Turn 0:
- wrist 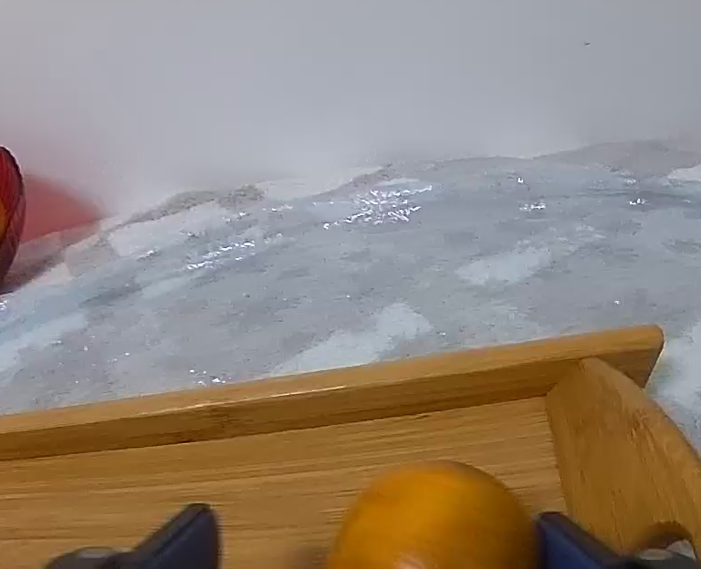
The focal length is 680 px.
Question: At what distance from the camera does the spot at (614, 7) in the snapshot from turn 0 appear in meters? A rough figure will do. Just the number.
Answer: 0.47

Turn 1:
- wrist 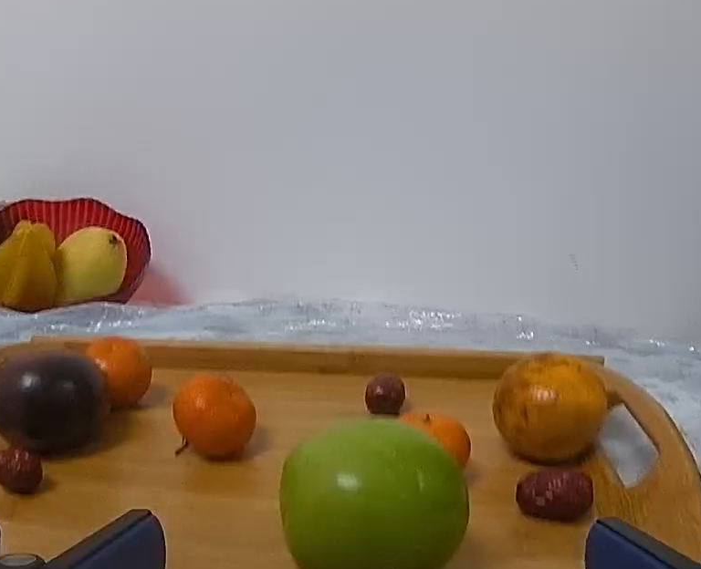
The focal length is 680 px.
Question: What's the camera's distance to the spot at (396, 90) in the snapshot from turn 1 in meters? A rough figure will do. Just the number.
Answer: 0.74

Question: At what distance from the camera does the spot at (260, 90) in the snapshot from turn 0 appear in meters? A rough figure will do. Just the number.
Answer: 0.54

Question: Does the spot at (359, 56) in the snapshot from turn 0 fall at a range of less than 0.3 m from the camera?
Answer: no

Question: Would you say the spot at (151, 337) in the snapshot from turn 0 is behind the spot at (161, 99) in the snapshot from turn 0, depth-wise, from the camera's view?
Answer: no

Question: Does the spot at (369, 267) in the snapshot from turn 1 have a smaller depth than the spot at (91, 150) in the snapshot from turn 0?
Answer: no

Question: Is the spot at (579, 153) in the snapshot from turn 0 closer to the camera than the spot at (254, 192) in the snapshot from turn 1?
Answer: yes

